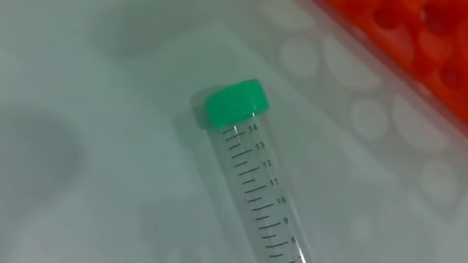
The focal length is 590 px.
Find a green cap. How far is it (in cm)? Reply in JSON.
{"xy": [231, 105], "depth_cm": 19.5}
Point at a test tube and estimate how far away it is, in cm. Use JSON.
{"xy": [246, 145], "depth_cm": 19.8}
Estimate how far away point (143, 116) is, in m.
0.199
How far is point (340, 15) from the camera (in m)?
0.240
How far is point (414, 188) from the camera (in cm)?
22.6
